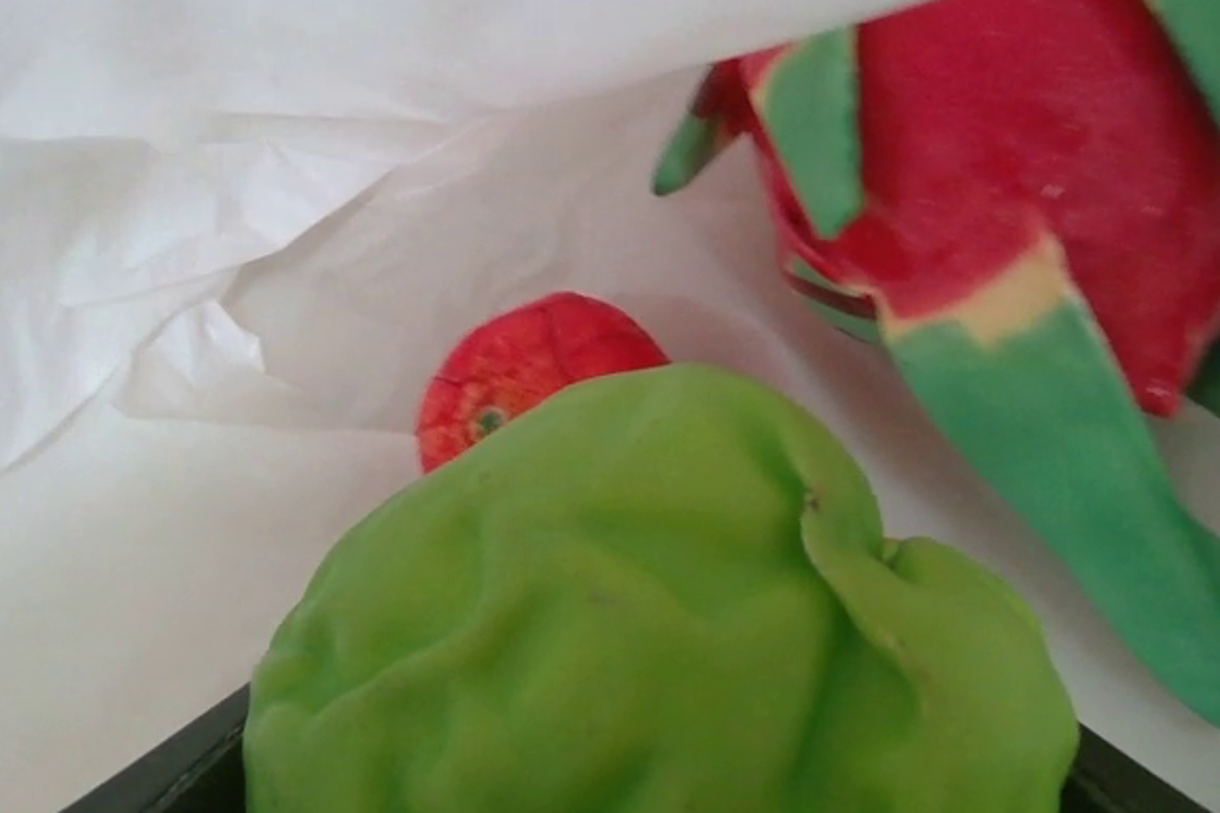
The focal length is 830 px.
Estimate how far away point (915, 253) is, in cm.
13.3
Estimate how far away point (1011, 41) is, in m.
0.122
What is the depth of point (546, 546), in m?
0.076
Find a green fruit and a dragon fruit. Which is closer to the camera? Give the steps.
Green fruit: at (656, 644), depth: about 7.1 cm
Dragon fruit: at (1008, 179), depth: about 12.3 cm
Compare the depths: 7.1 < 12.3
Closer: green fruit
